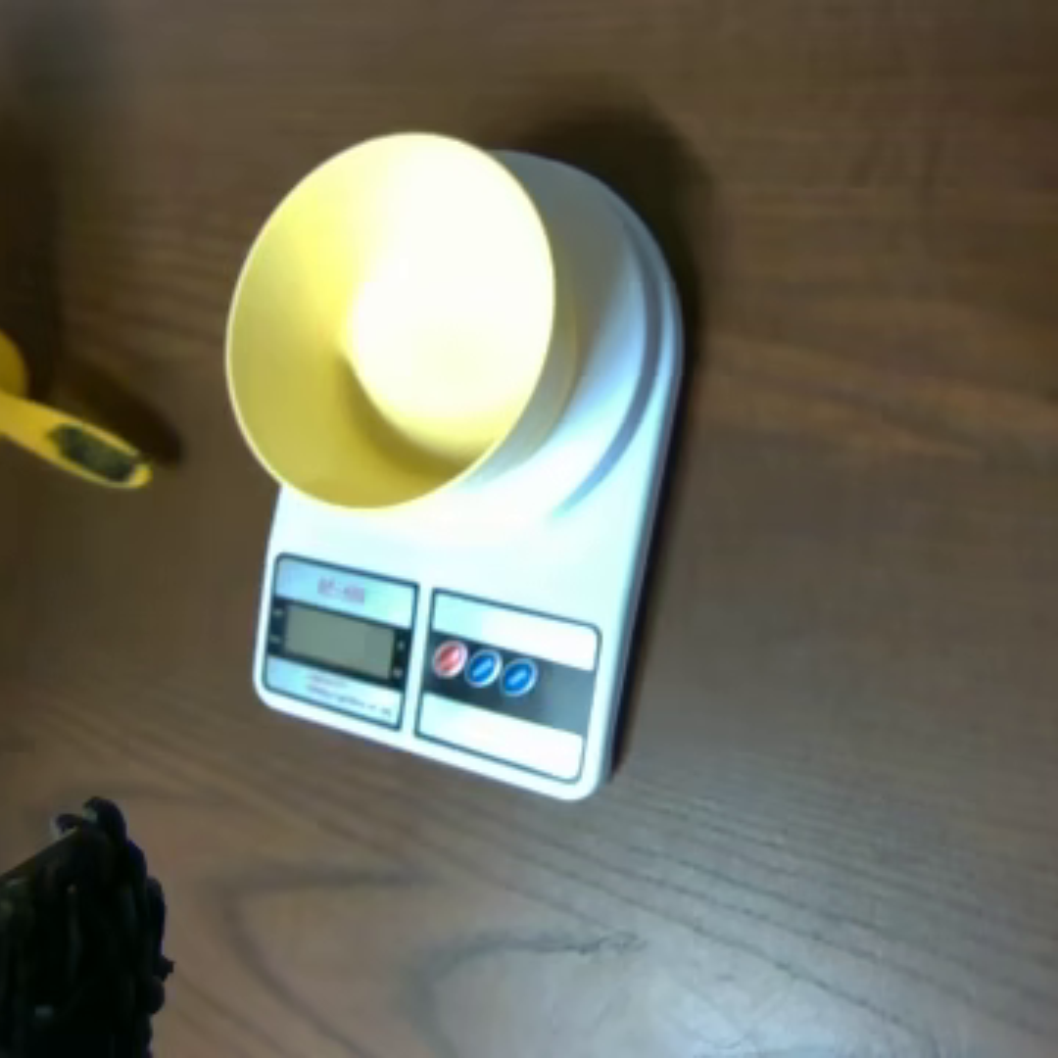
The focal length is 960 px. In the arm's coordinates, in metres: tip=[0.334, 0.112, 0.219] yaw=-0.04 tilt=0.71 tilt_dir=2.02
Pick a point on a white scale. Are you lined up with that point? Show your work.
White scale: at (445, 606)
Spot straight below the gripper: (858, 755)
Offset right in the picture ~ -0.140 m
Offset up in the picture ~ 0.050 m
Picture right, in the arm's axes = (cos(yaw), sin(yaw)) = (cos(-0.04), sin(-0.04)) = (0.999, -0.040)
Picture up, in the arm's axes = (-sin(yaw), cos(yaw)) = (0.040, 0.999)
Move = offset right * picture right + offset up * picture up = -0.140 * (0.999, -0.040) + 0.050 * (0.040, 0.999) = (-0.138, 0.056) m
Target = tip + move = (0.334, 0.112) + (-0.138, 0.056) = (0.196, 0.168) m
Length of the move = sqrt((-0.138)**2 + 0.056**2) = 0.149 m
Lined up (within 0.02 m)? 0.149 >= 0.02, so no
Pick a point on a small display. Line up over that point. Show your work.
Small display: at (342, 642)
Spot straight below the gripper: (858, 755)
Offset right in the picture ~ -0.187 m
Offset up in the picture ~ 0.039 m
Picture right, in the arm's axes = (cos(yaw), sin(yaw)) = (cos(-0.04), sin(-0.04)) = (0.999, -0.040)
Picture up, in the arm's axes = (-sin(yaw), cos(yaw)) = (0.040, 0.999)
Move = offset right * picture right + offset up * picture up = -0.187 * (0.999, -0.040) + 0.039 * (0.040, 0.999) = (-0.185, 0.046) m
Target = tip + move = (0.334, 0.112) + (-0.185, 0.046) = (0.149, 0.158) m
Length of the move = sqrt((-0.185)**2 + 0.046**2) = 0.191 m
Lined up already (within 0.02 m)? 0.191 >= 0.02, so no
